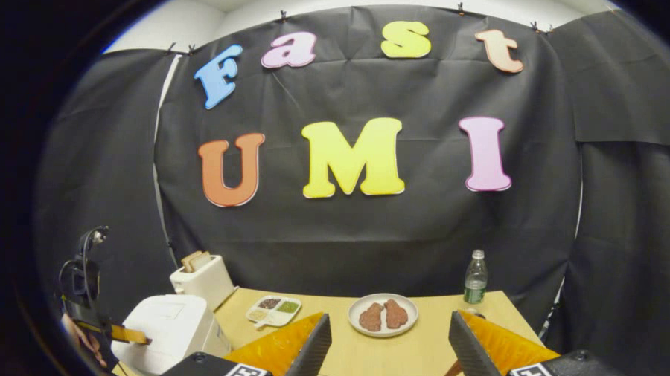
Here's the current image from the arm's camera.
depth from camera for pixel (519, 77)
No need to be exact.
Along the camera's viewing axis, pixel (519, 77) is 27 inches out.
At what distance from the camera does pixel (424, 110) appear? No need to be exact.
The estimated depth of pixel (424, 110) from the camera is 31 inches.
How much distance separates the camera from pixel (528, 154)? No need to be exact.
The range from the camera to pixel (528, 154) is 27 inches.
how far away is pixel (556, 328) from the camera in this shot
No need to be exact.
In camera coordinates, pixel (556, 328) has a depth of 21 inches.
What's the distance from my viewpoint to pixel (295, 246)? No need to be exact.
Pixel (295, 246) is at a depth of 34 inches.
